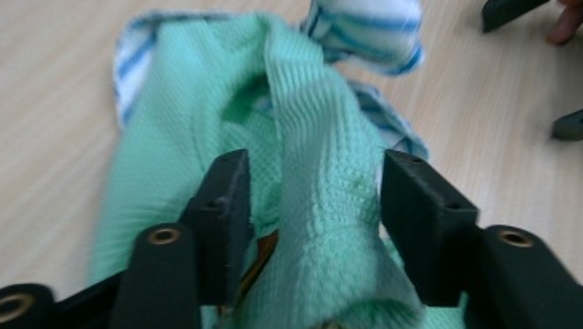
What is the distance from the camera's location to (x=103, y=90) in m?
0.160

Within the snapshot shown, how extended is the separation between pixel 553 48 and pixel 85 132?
29.0 centimetres

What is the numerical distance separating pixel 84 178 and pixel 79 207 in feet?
0.041

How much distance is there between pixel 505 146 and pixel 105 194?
0.195 m

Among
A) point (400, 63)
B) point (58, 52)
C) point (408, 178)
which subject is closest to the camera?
point (408, 178)

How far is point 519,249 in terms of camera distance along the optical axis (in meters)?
0.065

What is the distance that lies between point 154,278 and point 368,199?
57 mm

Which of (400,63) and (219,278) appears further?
(400,63)

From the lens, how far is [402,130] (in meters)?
0.171

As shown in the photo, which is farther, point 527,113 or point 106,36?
point 527,113

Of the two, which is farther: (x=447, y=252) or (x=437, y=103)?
(x=437, y=103)

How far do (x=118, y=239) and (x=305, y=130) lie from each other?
7.1 cm

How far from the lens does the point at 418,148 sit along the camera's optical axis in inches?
6.77

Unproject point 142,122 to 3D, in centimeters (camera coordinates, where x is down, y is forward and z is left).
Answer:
(-1.8, 14.7, 6.4)

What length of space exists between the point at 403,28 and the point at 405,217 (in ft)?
0.263

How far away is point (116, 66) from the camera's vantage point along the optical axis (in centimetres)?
15.9

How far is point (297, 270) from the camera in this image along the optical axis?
0.081 m

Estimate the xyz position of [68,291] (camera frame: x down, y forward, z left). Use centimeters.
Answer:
(4.3, 11.8, 7.6)

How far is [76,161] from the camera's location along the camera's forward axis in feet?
0.467

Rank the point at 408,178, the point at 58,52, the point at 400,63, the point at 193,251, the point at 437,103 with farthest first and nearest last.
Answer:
the point at 437,103, the point at 58,52, the point at 400,63, the point at 408,178, the point at 193,251

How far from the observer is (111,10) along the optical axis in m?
0.184

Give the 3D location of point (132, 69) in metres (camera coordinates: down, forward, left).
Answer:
(-0.045, 0.163, 0.076)

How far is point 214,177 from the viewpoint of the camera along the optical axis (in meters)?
0.086
